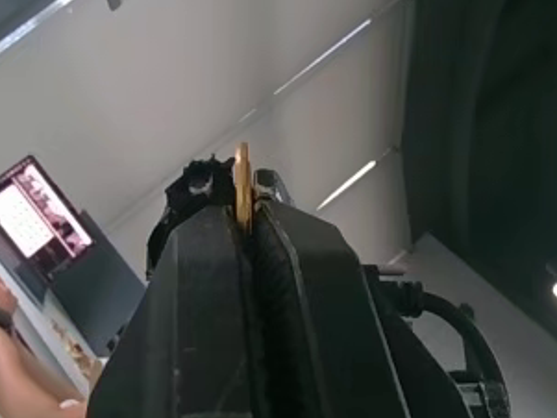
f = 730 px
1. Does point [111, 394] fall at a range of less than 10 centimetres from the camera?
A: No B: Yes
B
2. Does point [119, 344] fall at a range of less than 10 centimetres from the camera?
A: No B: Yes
B
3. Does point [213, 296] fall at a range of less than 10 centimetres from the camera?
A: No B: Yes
B
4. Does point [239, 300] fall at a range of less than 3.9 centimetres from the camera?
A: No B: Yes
A
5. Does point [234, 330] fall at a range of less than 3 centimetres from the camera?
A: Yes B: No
B
